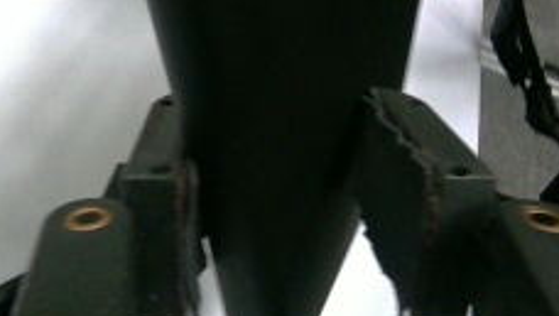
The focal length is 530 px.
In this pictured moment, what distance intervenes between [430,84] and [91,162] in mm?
176

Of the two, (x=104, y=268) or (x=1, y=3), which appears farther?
(x=1, y=3)

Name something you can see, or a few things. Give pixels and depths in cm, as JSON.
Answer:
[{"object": "case", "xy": [280, 67], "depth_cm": 8.5}]

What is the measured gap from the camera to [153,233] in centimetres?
7.9

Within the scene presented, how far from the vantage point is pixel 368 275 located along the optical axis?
0.22 m

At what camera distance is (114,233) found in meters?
0.07

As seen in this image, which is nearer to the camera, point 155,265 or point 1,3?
point 155,265

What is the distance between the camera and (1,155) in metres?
0.20

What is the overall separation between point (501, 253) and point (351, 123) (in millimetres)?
43

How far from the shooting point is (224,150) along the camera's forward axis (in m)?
0.09

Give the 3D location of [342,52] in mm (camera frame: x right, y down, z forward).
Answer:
(11, -19, 94)

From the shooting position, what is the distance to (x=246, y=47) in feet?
0.26

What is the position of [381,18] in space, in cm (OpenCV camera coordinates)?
(1.9, -2.6, 10.0)

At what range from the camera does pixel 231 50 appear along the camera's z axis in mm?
79

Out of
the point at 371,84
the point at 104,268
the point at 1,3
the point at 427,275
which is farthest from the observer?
the point at 1,3

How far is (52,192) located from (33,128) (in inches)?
1.22

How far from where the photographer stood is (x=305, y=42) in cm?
8.6
